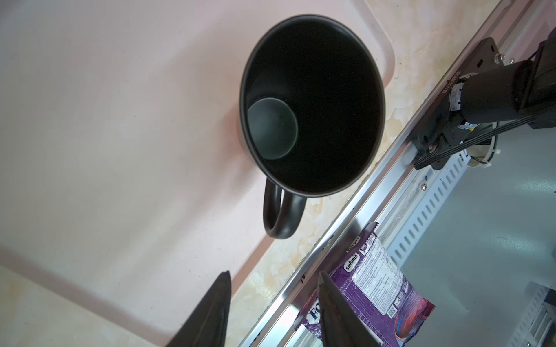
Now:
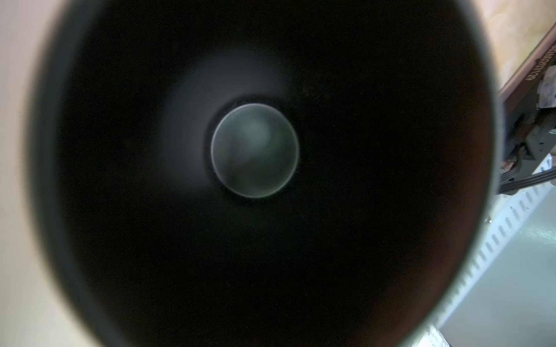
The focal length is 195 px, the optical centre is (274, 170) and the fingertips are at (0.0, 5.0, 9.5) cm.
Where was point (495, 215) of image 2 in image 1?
[430, 185]
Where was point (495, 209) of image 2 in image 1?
[429, 180]
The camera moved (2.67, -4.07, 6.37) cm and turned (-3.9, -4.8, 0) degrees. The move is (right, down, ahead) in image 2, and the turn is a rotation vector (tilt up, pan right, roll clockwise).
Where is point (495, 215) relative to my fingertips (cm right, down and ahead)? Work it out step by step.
Same point in image 1: (430, 185)
Lens distortion: small
Without the rotation = (430, 185) rotated by (3.9, 4.8, 0) degrees = (458, 172)
Shift in y = 172 - 215 = -43 px
Pixels from centre = 172 - 170 = 2 px
Depth = (focal length * move down - pixels from centre * move ahead) / shift = (195 * (-4.07) - 2 * 6.37) / (-43) = (-793.65 - 12.74) / (-43) = -806.39 / (-43) = 18.8 cm
Right of the camera ≈ 21.4 cm
Down from the camera ≈ 4.1 cm
From the fingertips = (right, down, depth) - fingertips = (21.4, 4.1, 18.8) - (0.0, 5.0, 9.5) = (21.4, -0.9, 9.3) cm
Would closing now pinch that exact spot? no
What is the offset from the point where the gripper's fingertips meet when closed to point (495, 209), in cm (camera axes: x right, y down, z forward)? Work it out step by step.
Same point in image 1: (429, 180)
Lens distortion: small
Without the rotation = (429, 180) rotated by (3.9, 4.8, 0) degrees = (457, 167)
Shift in y = 167 - 209 = -42 px
Pixels from centre = 167 - 170 = -3 px
Depth = (focal length * move down - pixels from centre * move ahead) / shift = (195 * (-4.07) - (-3) * 6.37) / (-42) = (-793.65 - (-19.11)) / (-42) = -774.54 / (-42) = 18.4 cm
Right of the camera ≈ 21.0 cm
Down from the camera ≈ 3.5 cm
From the fingertips = (right, down, depth) - fingertips = (21.0, 3.5, 18.4) - (0.0, 5.0, 9.5) = (21.0, -1.5, 8.9) cm
Would closing now pinch that exact spot? no
